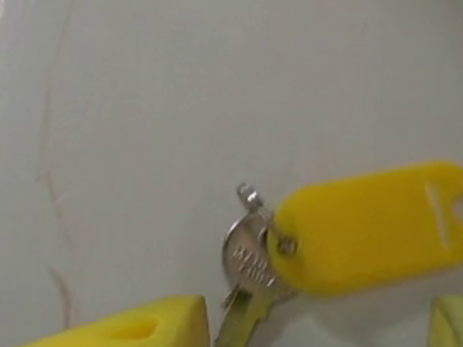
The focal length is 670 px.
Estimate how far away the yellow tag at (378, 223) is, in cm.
13.4
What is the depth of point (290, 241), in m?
0.13
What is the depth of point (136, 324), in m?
0.08
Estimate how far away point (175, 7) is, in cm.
14.6
